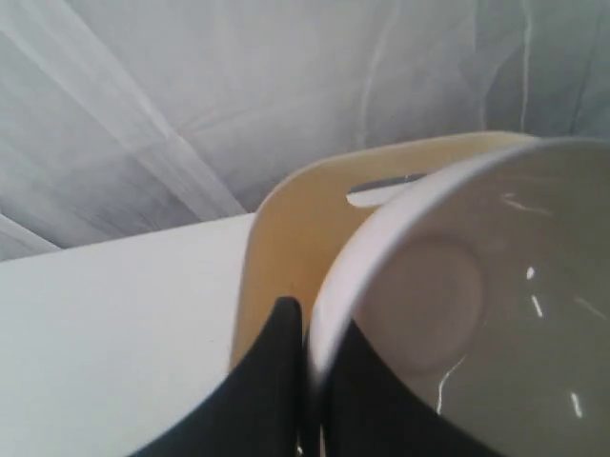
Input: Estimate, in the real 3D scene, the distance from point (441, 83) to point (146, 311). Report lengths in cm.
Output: ~33.2 cm
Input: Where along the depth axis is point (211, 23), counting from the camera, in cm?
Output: ~36.1 cm
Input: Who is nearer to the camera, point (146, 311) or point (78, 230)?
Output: Point (146, 311)
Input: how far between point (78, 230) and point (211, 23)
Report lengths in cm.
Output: ~36.1 cm
